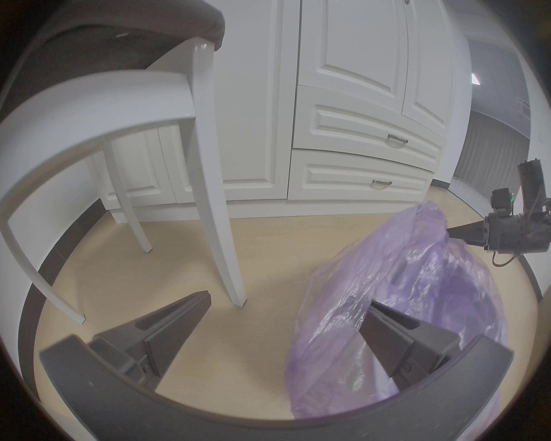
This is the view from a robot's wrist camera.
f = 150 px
(1) Depth estimate for the surface at 259,149, please. (in cm) Digits only.
Solution: 41.3
(2) What's the distance to the surface at 147,295 from the camera position? (in cm) Digits only.
Solution: 28.6
(3) Tell me which of the surface at 193,103 and the surface at 247,276 sits nearer to the lens.
Solution: surface at 193,103
(4) Now determine: the surface at 208,188 or the surface at 373,210, which is farther from the camera?
Solution: surface at 373,210
(5) Let me know whether the surface at 337,132 is farther from the camera than 17 centimetres. Answer yes or no.
Solution: yes
(6) Please give distance of the surface at 193,103 from the surface at 208,188. (in cm) Digits only.
Solution: 7.5
